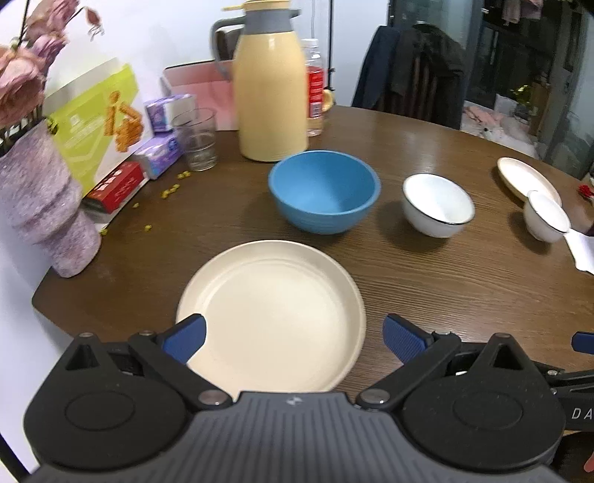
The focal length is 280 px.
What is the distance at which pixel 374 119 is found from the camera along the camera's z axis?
0.673 metres

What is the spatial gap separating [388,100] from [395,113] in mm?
77

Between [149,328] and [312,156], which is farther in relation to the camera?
[312,156]

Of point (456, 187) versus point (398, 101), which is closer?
point (456, 187)

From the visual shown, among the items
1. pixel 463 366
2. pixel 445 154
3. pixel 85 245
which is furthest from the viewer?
pixel 445 154

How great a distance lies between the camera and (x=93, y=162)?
1.227 ft

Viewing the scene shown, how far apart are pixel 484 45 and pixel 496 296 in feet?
12.778

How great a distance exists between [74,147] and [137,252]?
0.712 feet

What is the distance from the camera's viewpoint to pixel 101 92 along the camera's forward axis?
327 millimetres

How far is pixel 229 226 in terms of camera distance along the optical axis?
0.411 meters

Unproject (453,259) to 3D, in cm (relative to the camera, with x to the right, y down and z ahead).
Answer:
(23.0, 1.3, 36.8)

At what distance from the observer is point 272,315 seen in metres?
0.308

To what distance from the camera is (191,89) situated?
567 millimetres

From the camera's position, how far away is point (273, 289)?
0.329 meters

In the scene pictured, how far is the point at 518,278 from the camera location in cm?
34.2

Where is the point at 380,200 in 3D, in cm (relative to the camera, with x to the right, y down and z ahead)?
(13.8, -8.4, 44.9)

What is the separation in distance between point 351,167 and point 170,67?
52.1 cm

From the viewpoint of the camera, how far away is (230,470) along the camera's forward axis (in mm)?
37

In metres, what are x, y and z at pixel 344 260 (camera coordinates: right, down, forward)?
(0.062, 0.013, 0.369)

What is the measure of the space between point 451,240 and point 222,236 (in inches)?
13.93

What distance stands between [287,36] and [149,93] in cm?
37.7

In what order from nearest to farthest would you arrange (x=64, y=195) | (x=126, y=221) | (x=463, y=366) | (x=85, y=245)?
(x=463, y=366), (x=64, y=195), (x=85, y=245), (x=126, y=221)

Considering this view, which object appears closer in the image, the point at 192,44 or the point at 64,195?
the point at 64,195
